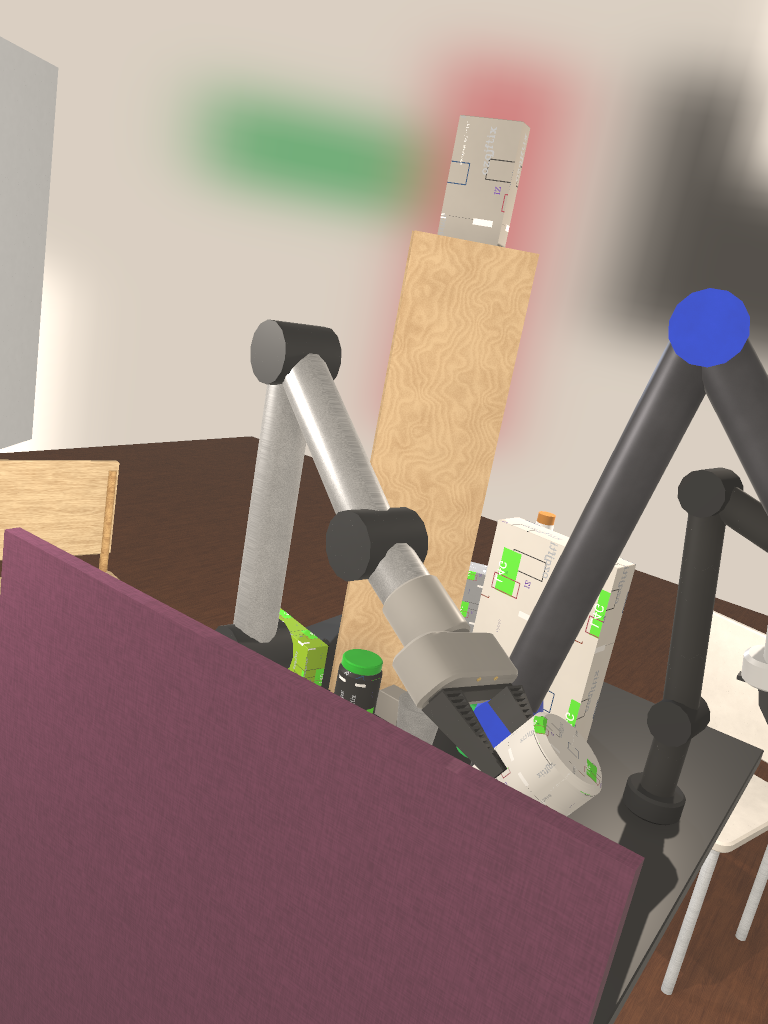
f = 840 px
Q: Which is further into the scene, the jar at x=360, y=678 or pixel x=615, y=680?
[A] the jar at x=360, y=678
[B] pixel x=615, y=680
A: B
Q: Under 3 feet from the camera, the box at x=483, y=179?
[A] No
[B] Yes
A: A
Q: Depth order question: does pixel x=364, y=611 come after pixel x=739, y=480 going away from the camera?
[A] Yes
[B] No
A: A
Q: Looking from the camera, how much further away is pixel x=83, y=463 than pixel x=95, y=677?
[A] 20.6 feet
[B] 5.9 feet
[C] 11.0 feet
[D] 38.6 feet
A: B
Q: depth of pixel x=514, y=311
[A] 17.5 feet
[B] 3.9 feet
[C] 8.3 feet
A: B
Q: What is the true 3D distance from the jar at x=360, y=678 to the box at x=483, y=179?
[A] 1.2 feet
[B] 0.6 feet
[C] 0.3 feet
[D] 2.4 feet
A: D
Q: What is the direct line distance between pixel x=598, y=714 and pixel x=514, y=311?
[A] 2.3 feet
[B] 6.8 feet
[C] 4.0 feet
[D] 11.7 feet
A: A
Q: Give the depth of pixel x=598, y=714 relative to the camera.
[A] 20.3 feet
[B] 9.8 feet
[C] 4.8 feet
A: C
